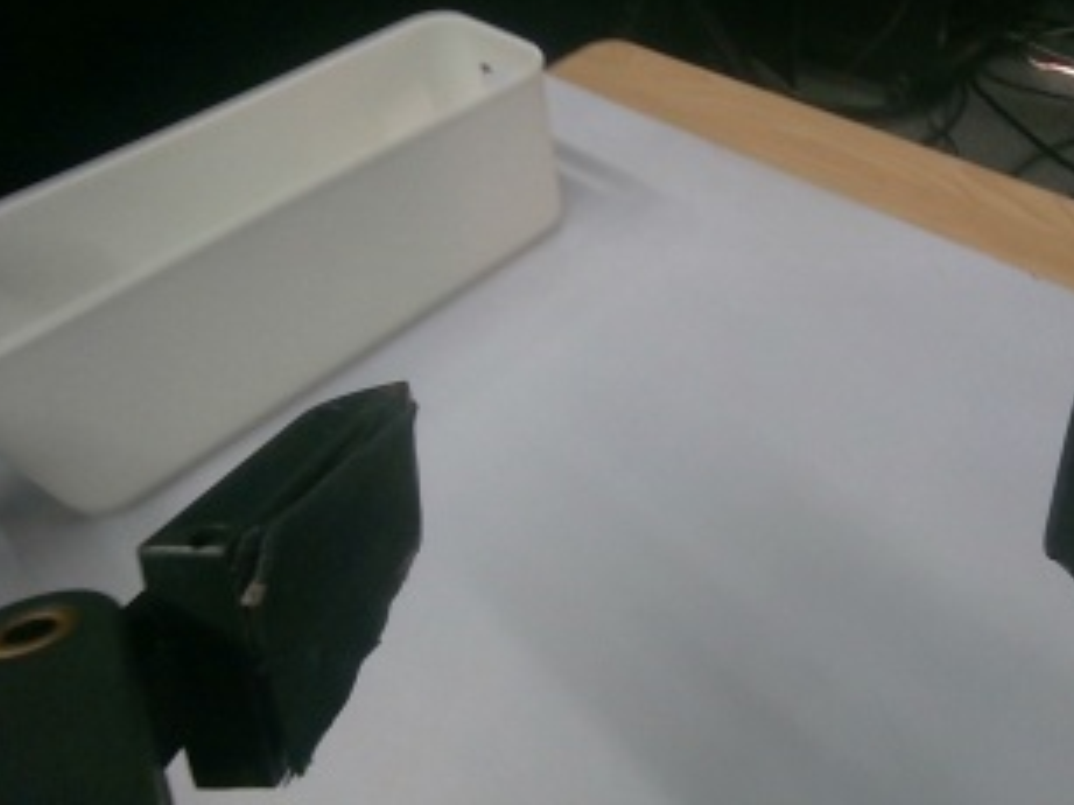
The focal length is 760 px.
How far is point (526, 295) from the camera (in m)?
0.387
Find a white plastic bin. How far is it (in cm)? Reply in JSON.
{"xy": [166, 288], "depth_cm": 27.8}
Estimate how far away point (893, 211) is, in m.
0.438
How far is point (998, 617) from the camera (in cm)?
25.7
